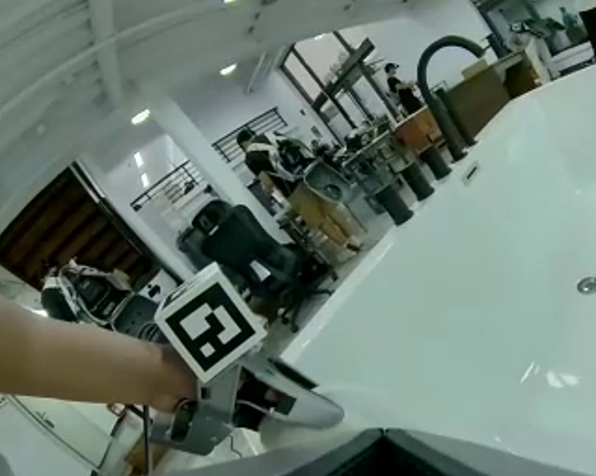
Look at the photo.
lens-to-spot at (278, 344) distance	2200mm
lens-to-spot at (485, 426) distance	402mm
lens-to-spot at (177, 82) distance	2878mm
